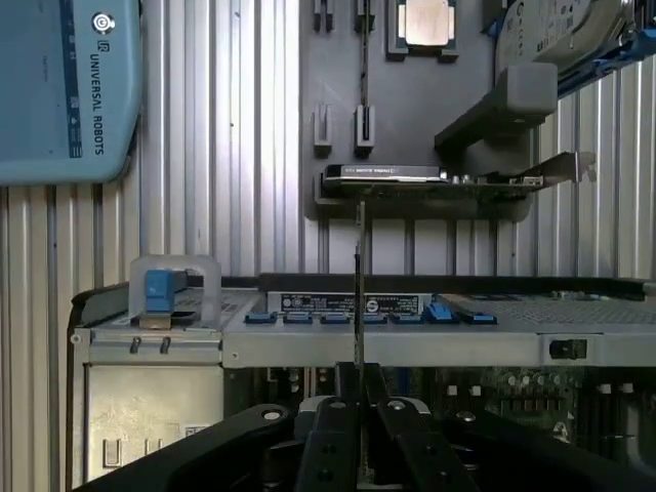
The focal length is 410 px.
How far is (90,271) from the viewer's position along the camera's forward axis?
0.354 meters

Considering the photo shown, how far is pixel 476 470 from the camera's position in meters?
0.095

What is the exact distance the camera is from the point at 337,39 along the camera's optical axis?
35.6cm

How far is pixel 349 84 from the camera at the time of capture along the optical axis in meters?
0.357

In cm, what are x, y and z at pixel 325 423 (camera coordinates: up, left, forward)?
(-4.2, 0.0, 9.6)

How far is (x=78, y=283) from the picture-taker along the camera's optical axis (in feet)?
1.159

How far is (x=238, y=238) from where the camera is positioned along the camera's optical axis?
362 mm

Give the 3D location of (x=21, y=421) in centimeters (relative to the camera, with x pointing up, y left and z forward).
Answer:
(-15.0, 26.9, 35.0)

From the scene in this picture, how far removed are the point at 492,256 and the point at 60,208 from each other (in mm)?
392

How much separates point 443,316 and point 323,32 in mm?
273

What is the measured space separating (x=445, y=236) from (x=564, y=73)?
158mm

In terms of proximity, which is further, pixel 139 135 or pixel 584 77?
pixel 139 135

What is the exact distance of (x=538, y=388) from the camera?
358 millimetres

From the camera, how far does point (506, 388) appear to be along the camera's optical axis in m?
0.356

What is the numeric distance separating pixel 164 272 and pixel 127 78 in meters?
0.207

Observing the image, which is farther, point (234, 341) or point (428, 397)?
point (428, 397)
